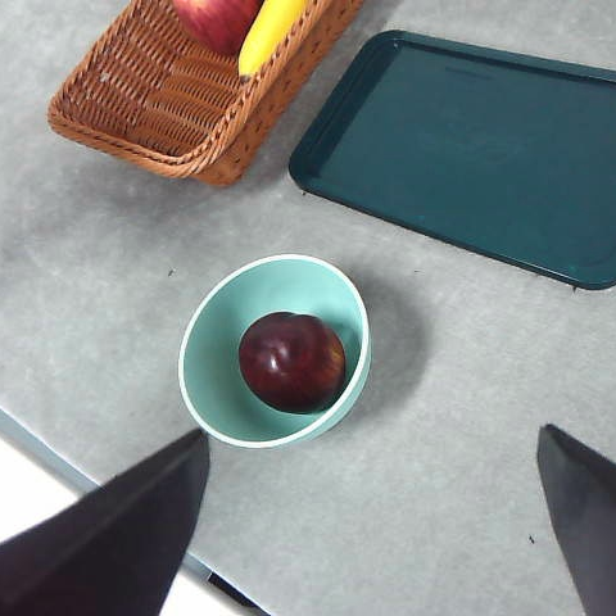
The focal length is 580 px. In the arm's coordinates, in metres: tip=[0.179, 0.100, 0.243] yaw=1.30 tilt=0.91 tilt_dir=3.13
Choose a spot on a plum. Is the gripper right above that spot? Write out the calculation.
Plum: at (293, 361)
Going straight down, the gripper lands at: (503, 554)
Gap right in the picture ≈ -0.099 m
Gap up in the picture ≈ 0.096 m
Picture right, in the arm's axes = (cos(yaw), sin(yaw)) = (cos(1.30), sin(1.30)) = (0.267, 0.964)
Picture up, in the arm's axes = (-sin(yaw), cos(yaw)) = (-0.964, 0.267)
Move = gap right × picture right + gap up × picture up = -0.099 × (0.267, 0.964) + 0.096 × (-0.964, 0.267) = (-0.119, -0.070) m
New position = tip + move = (0.179, 0.100) + (-0.119, -0.070) = (0.060, 0.030) m
Length of the move = √((-0.119)² + (-0.070)²) = 0.138 m
Lined up (within 0.02 m)? 0.138 ≥ 0.02, so no
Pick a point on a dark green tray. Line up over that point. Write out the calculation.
Dark green tray: at (504, 146)
Going straight down, the gripper lands at: (503, 554)
Gap right in the picture ≈ 0.030 m
Gap up in the picture ≈ 0.267 m
Picture right, in the arm's axes = (cos(yaw), sin(yaw)) = (cos(1.30), sin(1.30)) = (0.267, 0.964)
Picture up, in the arm's axes = (-sin(yaw), cos(yaw)) = (-0.964, 0.267)
Move = gap right × picture right + gap up × picture up = 0.030 × (0.267, 0.964) + 0.267 × (-0.964, 0.267) = (-0.249, 0.100) m
New position = tip + move = (0.179, 0.100) + (-0.249, 0.100) = (-0.070, 0.200) m
Length of the move = √((-0.249)² + 0.100²) = 0.268 m
Lined up to begin with (within 0.02 m)? 0.268 ≥ 0.02, so no
